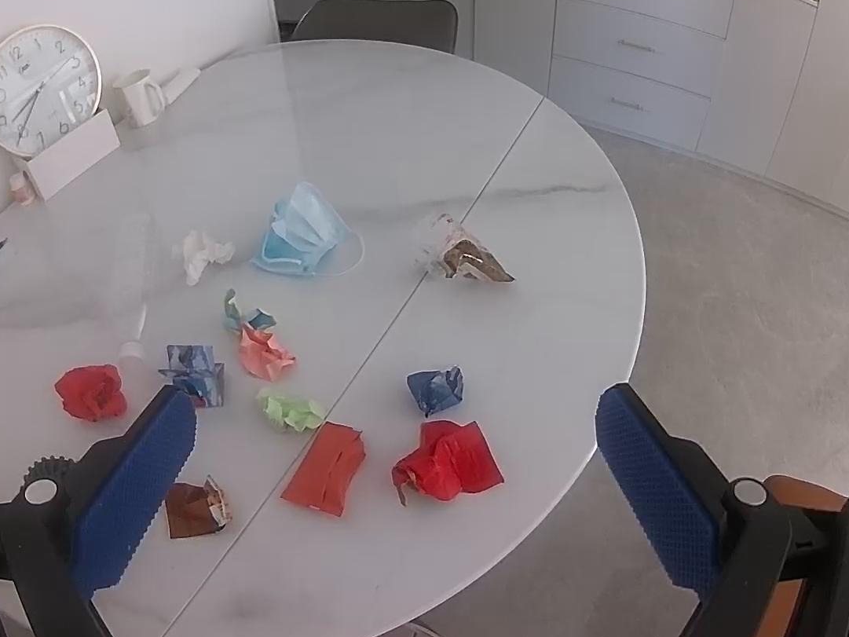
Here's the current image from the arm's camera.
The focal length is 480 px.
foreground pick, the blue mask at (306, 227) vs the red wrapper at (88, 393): The red wrapper
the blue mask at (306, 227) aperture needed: 0.11 m
